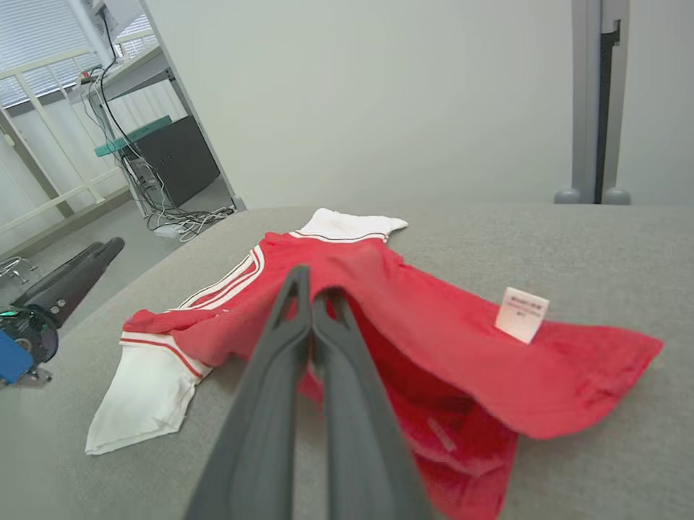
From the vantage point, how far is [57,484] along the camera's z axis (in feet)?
0.916

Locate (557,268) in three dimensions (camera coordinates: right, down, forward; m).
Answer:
(0.177, 0.007, 0.313)

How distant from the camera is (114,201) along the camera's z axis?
2652mm

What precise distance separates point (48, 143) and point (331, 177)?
2.705m

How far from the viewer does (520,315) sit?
0.799 ft

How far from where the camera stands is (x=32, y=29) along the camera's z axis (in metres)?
2.249

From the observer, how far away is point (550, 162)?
634mm

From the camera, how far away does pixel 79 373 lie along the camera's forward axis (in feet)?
1.289

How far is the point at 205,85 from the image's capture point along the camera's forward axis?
960 millimetres

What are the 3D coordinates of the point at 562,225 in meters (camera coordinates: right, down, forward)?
(0.215, -0.035, 0.370)

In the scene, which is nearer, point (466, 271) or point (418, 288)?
point (418, 288)

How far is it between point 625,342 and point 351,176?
0.728 meters

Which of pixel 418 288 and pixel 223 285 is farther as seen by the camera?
pixel 223 285

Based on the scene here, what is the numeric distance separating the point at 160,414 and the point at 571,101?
2.281 ft

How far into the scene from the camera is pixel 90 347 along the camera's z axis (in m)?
0.426

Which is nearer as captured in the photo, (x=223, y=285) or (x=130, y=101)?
(x=223, y=285)

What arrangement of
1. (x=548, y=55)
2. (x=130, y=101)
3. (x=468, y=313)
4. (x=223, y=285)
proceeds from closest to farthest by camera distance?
(x=468, y=313) → (x=223, y=285) → (x=548, y=55) → (x=130, y=101)

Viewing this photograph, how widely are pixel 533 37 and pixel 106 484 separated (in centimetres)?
75.9

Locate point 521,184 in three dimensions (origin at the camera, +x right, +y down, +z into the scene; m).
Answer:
(0.322, -0.141, 0.682)

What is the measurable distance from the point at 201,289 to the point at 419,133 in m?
0.524

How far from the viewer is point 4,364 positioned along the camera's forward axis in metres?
0.193

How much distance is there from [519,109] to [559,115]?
0.198 feet

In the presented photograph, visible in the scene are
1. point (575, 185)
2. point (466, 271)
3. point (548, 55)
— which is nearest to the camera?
point (466, 271)
